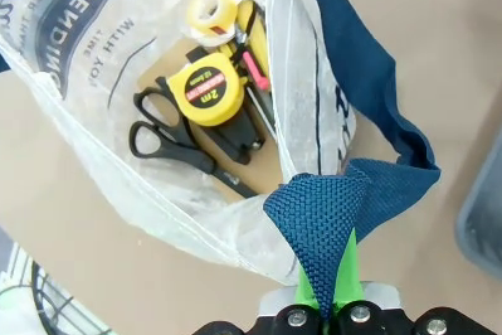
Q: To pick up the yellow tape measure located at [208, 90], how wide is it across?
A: It measures about 0.058 metres.
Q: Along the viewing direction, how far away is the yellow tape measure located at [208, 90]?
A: Roughly 0.379 metres.
